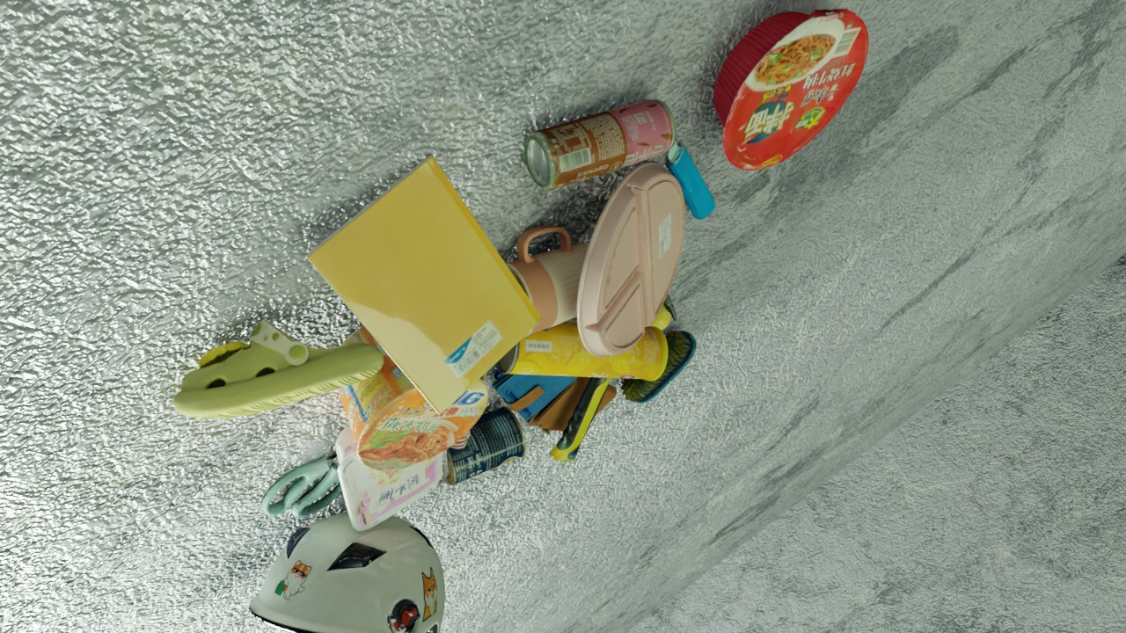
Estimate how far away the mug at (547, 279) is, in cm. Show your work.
Edges: (545, 226), (545, 329)
Real span parallel to the image plane ≈ 11.6 cm
Span in the image = 329 - 226 = 103 px
Focal length ≈ 810 px
Distance = focal length · real span / span in the image = 810 · 11.6 / 103 = 91.2 cm
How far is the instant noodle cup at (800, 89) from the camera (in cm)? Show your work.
Edges: (860, 18), (724, 154)
Real span parallel to the image plane ≈ 20.8 cm
Span in the image = √((860 - 724)² + (154 - 18)²) = 192 px
Distance = focal length · real span / span in the image = 810 · 20.8 / 192 = 87.8 cm
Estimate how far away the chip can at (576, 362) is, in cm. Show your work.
Edges: (505, 354), (667, 362)
Real span parallel to the image plane ≈ 20.1 cm
Span in the image = √((667 - 505)² + (362 - 354)²) = 162 px
Distance = focal length · real span / span in the image = 810 · 20.1 / 162 = 100.5 cm
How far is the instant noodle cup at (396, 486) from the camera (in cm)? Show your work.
Edges: (338, 476), (444, 476)
Real span parallel to the image plane ≈ 13.0 cm
Span in the image = 444 - 338 = 106 px
Distance = focal length · real span / span in the image = 810 · 13.0 / 106 = 99.3 cm
